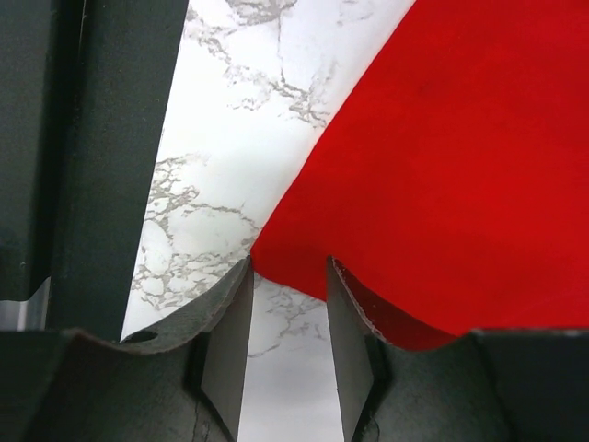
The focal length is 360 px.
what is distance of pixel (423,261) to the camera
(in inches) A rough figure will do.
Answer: About 6 inches from the camera.
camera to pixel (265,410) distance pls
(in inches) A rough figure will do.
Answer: Pixel (265,410) sits about 7 inches away.
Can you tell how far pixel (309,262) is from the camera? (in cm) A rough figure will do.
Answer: Approximately 15 centimeters.
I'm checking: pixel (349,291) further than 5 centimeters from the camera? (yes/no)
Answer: yes
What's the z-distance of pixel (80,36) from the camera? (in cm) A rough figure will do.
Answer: Depth: 12 centimeters.
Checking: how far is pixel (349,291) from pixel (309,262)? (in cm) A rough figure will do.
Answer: ~5 centimeters
